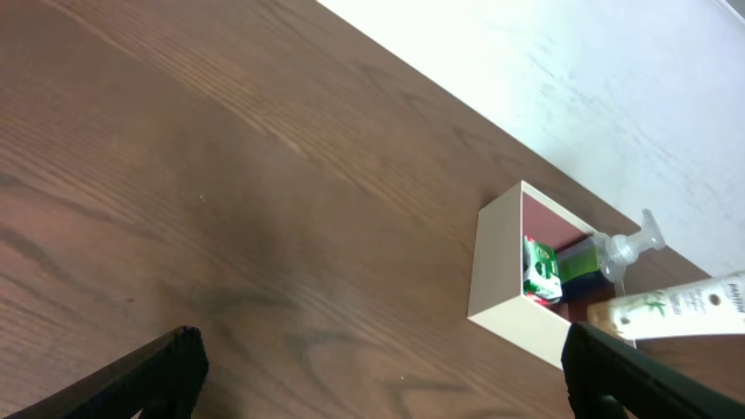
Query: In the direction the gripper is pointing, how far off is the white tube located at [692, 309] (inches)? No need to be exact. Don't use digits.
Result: Nine inches
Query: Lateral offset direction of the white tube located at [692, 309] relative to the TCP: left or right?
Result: Right
